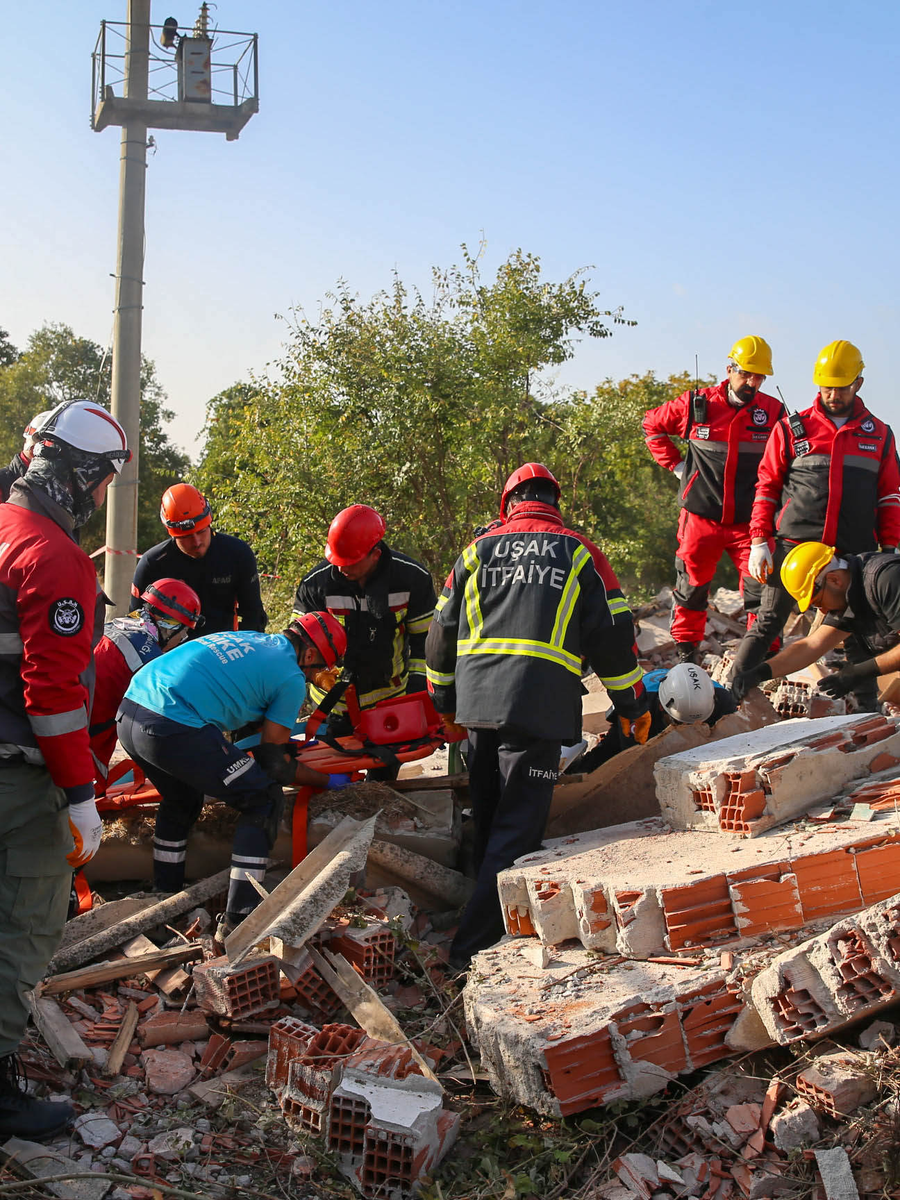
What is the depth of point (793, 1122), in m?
2.945
